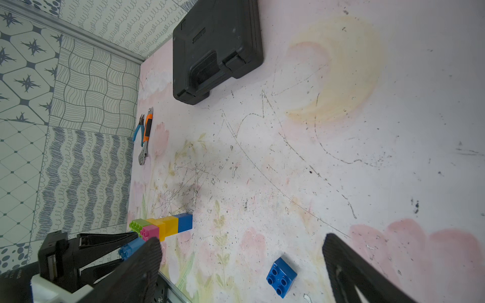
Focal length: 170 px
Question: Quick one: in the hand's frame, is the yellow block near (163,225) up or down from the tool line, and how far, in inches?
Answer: 8.0 in down.

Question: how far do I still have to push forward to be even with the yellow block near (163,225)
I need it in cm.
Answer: 18.3 cm.

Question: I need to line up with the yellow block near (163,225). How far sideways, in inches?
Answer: 6.4 in to the left.

